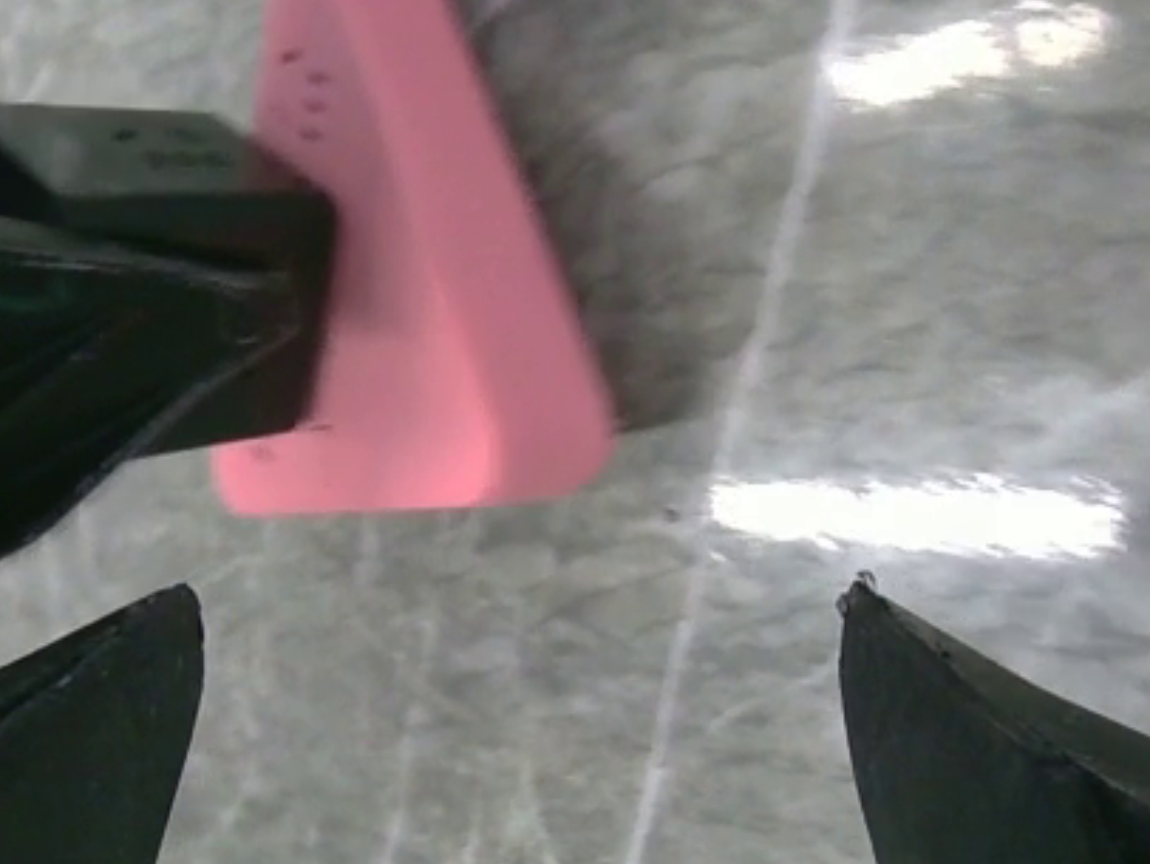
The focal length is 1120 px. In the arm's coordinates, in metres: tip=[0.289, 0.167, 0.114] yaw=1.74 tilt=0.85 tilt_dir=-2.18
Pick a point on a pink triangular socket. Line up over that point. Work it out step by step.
Pink triangular socket: at (460, 398)
Spot straight below the gripper: (855, 447)
Error right in the picture ≈ -0.057 m
Error up in the picture ≈ 0.012 m
Picture right, in the arm's axes = (cos(yaw), sin(yaw)) = (cos(1.74), sin(1.74)) = (-0.168, 0.986)
Picture up, in the arm's axes = (-sin(yaw), cos(yaw)) = (-0.986, -0.168)
Move = error right × picture right + error up × picture up = -0.057 × (-0.168, 0.986) + 0.012 × (-0.986, -0.168) = (-0.002, -0.058) m
Goal = tip + move = (0.289, 0.167) + (-0.002, -0.058) = (0.287, 0.109) m
Length of the move = √((-0.002)² + (-0.058)²) = 0.058 m
Lined up before moving (within 0.02 m)? 0.058 ≥ 0.02, so no
